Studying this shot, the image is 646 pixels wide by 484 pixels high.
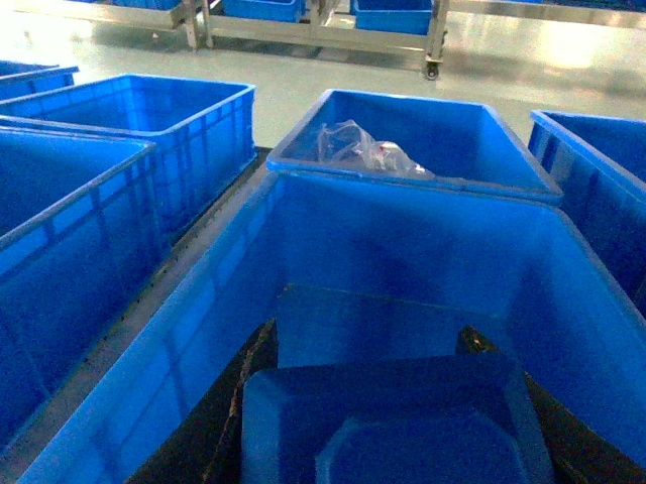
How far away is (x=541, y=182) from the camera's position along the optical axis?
19.29 inches

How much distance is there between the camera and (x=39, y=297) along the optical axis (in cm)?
35.1

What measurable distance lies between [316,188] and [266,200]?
7.2 centimetres

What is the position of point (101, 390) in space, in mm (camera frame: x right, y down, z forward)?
(-114, 69, 201)

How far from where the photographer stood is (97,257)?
42.7cm

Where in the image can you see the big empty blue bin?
(404, 237)

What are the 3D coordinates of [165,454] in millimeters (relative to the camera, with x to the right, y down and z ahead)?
(-25, 30, 60)

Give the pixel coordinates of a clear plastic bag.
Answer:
(358, 151)

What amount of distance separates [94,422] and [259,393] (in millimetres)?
170

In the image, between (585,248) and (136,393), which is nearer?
(136,393)

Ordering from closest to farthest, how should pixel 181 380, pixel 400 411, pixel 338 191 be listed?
1. pixel 400 411
2. pixel 181 380
3. pixel 338 191

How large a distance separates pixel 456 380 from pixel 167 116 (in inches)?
40.53

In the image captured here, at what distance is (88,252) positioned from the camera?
41.0 centimetres

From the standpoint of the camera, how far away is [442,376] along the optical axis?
0.067 metres

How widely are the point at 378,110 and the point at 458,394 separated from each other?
0.873 m

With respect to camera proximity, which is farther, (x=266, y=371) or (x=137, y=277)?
(x=137, y=277)

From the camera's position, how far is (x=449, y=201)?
0.450 m

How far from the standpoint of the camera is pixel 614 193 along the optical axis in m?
0.516

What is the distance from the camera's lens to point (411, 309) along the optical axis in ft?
1.661
